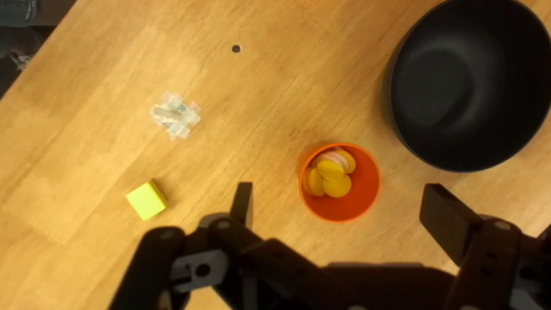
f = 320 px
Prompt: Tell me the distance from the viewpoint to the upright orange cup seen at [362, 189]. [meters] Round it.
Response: 0.32 m

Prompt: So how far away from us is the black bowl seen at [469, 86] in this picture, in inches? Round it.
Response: 14 in

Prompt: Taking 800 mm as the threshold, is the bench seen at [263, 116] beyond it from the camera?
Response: no

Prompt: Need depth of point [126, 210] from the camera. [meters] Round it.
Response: 0.37 m

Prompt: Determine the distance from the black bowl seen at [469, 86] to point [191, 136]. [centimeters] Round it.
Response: 32 cm

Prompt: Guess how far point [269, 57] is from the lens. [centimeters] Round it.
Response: 35 cm

